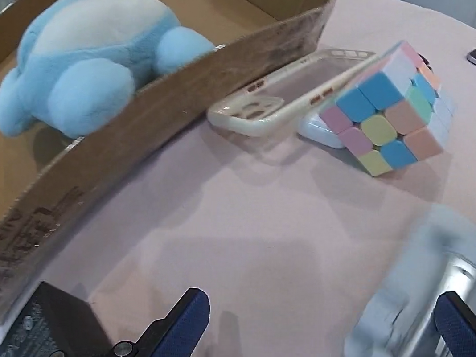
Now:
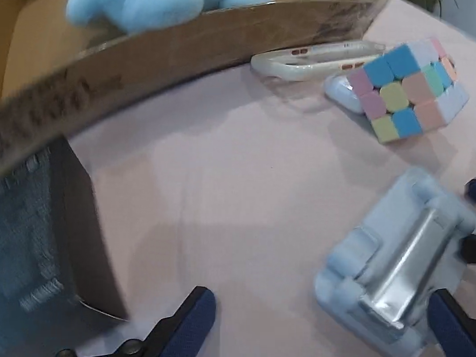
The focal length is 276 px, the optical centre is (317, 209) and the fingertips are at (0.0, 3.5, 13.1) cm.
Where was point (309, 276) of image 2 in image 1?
[338, 356]
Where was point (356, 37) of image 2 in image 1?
[311, 48]
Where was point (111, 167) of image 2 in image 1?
[104, 285]
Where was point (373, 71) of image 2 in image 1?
[348, 105]
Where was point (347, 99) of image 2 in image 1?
[324, 135]
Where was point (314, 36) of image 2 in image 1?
[267, 65]
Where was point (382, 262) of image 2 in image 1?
[409, 321]
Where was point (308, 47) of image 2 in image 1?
[264, 78]
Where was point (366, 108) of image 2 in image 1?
[348, 145]
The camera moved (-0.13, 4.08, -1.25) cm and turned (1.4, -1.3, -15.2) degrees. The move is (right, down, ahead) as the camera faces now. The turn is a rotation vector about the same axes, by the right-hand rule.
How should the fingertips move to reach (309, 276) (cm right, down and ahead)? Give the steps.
Same point in image 1: (338, 356)
Lens distortion: too large to triangulate
Depth ≈ 13.1 cm
Right of the camera = (x - centre x) × depth / focal length = (309 - 317) × 13.1 / 276 = -0.4 cm
Down from the camera = (y - centre y) × depth / focal length = (276 - 209) × 13.1 / 276 = 3.2 cm
From the fingertips = (right, down, depth) - fingertips = (-0.4, 3.2, 13.1) - (0.0, 3.5, 13.1) = (-0.4, -0.3, 0.0) cm
Between the fingers? yes
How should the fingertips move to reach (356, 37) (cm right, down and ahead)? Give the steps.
Same point in image 1: (311, 48)
Lens distortion: too large to triangulate
Depth ≈ 25.5 cm
Right of the camera ≈ 4.3 cm
Down from the camera ≈ -18.7 cm
From the fingertips = (right, down, depth) - fingertips = (4.3, -18.7, 25.5) - (0.0, 3.5, 13.1) = (4.3, -22.2, 12.4) cm
Between the fingers? no
